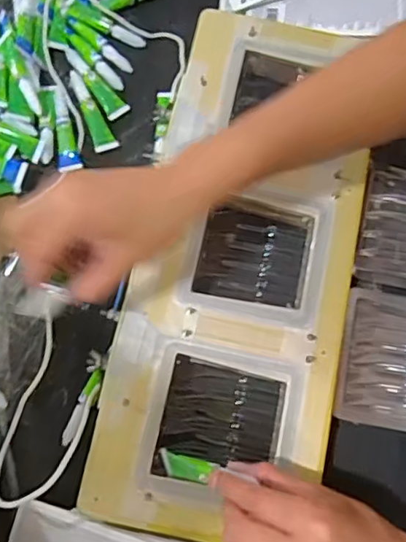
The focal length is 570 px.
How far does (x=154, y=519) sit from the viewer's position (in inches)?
15.94

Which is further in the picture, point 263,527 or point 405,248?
point 405,248

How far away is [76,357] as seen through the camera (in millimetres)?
463

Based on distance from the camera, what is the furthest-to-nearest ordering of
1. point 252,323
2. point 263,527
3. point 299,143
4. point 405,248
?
point 405,248, point 252,323, point 299,143, point 263,527

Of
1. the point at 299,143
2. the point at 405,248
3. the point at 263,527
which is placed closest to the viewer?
the point at 263,527

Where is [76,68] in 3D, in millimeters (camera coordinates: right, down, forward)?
(-116, -187, 519)

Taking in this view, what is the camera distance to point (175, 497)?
40.9 cm

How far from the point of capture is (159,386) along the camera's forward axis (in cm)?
42.7

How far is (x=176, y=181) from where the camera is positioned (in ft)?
1.197

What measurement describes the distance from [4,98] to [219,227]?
0.217 m

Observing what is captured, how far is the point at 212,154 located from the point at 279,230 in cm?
11.8

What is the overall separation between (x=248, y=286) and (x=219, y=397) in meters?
0.089

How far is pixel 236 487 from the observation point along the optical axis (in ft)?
1.169

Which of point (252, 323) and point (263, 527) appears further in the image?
point (252, 323)

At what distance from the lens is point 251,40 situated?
0.491 meters

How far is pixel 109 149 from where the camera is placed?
50.6cm

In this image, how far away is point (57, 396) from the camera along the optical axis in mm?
459

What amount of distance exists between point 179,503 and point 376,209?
28.8 centimetres

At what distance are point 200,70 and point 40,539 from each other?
1.286ft

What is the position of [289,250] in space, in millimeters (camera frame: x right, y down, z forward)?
(71, -17, 462)

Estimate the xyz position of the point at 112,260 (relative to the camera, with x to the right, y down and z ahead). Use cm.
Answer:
(-5.9, -0.7, 37.3)

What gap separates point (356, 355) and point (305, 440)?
0.275 feet

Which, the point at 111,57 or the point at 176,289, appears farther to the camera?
the point at 111,57
